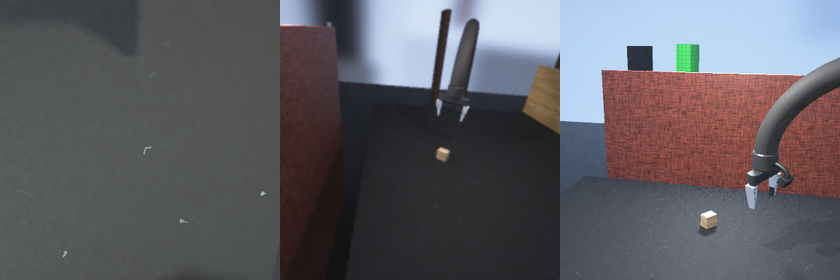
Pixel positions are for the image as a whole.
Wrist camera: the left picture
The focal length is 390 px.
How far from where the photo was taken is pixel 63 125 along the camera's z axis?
0.20m

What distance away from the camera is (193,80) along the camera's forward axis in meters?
0.19

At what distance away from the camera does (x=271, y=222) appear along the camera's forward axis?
230 millimetres

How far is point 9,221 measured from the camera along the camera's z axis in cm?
22.2

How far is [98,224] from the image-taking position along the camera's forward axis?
226 mm

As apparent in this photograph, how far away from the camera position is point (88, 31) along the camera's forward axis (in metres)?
0.18

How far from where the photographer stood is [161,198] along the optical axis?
0.22 meters
